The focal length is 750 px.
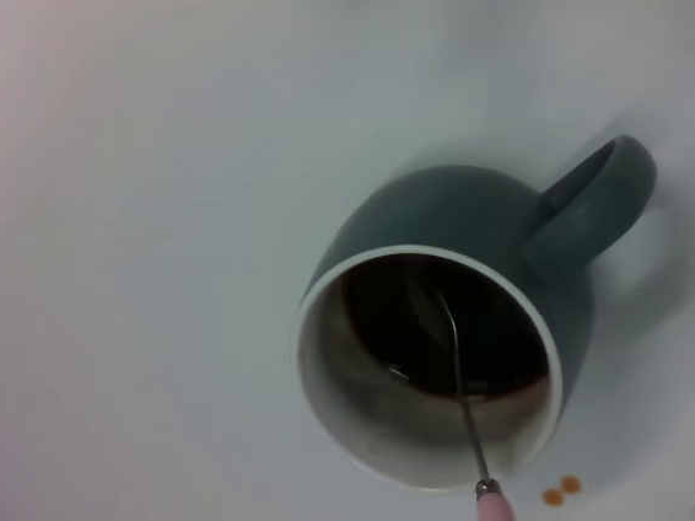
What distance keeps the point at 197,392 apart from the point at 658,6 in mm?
246

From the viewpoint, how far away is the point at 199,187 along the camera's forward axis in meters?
0.31

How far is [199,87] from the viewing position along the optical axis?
0.975 feet

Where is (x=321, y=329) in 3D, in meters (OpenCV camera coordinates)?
(-0.009, 0.023, 0.242)

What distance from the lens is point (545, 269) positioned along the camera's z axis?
0.671 ft

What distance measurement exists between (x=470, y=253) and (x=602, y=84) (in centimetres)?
9.7

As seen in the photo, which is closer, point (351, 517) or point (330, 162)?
point (330, 162)

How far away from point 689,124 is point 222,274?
7.43 inches

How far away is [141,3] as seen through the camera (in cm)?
29.2

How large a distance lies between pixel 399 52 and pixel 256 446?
0.628 ft

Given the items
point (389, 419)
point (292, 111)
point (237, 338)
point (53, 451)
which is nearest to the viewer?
point (389, 419)

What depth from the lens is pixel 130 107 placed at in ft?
1.02

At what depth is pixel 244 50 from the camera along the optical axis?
0.939 ft

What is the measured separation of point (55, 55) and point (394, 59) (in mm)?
146

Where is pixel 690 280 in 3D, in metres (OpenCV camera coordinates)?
(0.119, 0.007, 0.267)

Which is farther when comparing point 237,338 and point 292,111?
point 237,338

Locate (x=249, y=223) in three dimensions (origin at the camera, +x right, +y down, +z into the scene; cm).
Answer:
(-4.1, -1.6, 31.2)

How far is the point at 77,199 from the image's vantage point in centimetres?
33.4

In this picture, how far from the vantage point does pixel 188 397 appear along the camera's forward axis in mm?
353

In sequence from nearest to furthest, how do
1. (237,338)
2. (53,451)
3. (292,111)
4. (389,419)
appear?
(389,419) → (292,111) → (237,338) → (53,451)

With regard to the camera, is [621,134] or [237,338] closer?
[621,134]

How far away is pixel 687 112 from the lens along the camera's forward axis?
0.816 feet

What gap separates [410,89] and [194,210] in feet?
0.35
